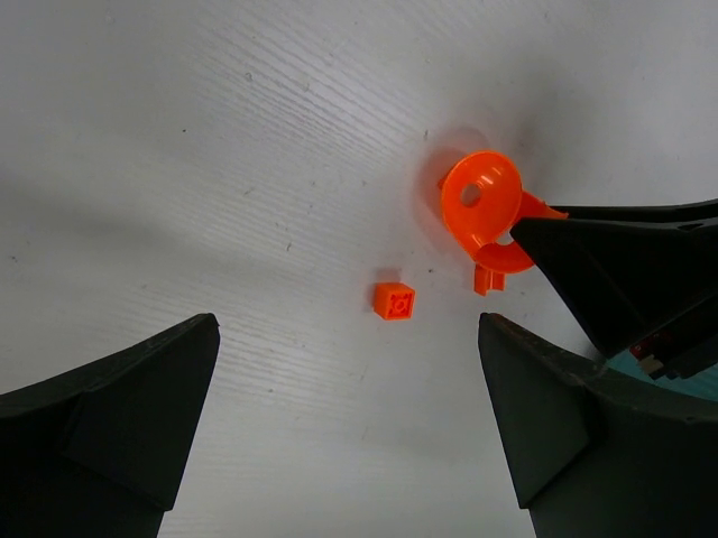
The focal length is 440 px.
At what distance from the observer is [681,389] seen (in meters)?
0.287

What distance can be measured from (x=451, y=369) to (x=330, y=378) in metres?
0.085

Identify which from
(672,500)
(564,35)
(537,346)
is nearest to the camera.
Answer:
(672,500)

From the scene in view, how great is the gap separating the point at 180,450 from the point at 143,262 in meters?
0.086

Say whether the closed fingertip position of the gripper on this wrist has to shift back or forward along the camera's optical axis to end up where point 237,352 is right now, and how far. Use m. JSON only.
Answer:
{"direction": "forward", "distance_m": 0.059}

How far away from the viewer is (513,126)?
24.2 centimetres

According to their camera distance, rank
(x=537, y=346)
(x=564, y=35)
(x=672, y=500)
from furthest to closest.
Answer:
(x=564, y=35) → (x=537, y=346) → (x=672, y=500)

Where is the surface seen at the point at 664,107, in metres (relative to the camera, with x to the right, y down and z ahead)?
(0.206, -0.115, 0.296)

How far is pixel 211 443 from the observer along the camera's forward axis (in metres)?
0.217

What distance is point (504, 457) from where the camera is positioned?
339mm

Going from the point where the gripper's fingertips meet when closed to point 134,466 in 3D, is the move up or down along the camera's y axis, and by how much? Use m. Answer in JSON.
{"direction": "down", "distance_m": 0.027}

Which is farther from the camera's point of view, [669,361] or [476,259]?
[476,259]

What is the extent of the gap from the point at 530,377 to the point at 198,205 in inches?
5.56

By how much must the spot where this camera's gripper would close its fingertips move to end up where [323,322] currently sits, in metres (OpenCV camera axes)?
(-0.014, 0.008, 0.076)

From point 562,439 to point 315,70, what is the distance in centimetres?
16.5

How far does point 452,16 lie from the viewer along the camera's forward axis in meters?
0.205

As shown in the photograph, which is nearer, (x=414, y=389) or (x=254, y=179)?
(x=254, y=179)

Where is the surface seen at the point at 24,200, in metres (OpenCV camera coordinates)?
(-0.119, -0.027, 0.153)

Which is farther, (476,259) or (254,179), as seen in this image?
(476,259)

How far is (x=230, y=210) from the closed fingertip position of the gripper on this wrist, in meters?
0.076

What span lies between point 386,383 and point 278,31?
0.617 ft

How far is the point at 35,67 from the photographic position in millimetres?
143

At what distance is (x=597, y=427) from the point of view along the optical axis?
0.076 metres

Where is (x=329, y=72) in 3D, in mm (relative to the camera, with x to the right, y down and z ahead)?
(-14, -87, 187)

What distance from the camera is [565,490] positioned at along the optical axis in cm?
8.8

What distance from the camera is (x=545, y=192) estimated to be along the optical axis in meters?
0.269

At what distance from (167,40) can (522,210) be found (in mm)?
184
